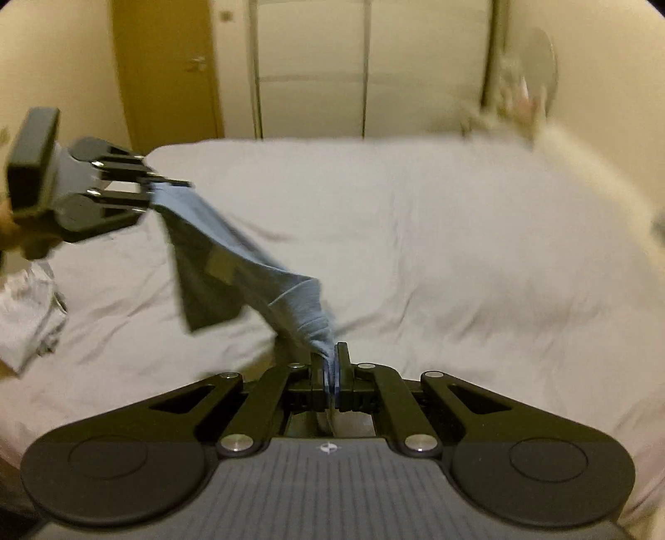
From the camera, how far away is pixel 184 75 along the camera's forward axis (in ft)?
6.918

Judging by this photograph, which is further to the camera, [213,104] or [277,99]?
[213,104]

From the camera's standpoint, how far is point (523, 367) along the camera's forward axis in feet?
1.507

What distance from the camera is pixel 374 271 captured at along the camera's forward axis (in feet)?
2.095

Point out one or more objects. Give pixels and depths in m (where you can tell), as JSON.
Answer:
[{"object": "white crumpled garment", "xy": [29, 312]}, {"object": "wooden door", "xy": [166, 67], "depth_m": 2.013}, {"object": "blue garment", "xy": [232, 258]}]

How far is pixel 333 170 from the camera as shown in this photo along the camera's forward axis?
3.128ft

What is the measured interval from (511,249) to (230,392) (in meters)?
0.711

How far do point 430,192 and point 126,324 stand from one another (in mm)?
789

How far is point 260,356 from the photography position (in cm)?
49.3

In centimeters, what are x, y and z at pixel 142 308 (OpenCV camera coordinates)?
(-38.6, 5.7, 55.9)

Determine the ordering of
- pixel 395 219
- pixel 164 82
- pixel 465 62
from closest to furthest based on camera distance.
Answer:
pixel 395 219 → pixel 465 62 → pixel 164 82

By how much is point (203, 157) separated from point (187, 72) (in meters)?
1.848

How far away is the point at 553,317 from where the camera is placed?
0.521 m

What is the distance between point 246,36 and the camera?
169.5 cm

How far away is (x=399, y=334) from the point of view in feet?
1.740

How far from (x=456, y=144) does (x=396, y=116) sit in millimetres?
1278

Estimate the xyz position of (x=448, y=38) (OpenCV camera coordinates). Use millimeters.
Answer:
(852, -1708, 1537)

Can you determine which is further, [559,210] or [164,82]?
[164,82]
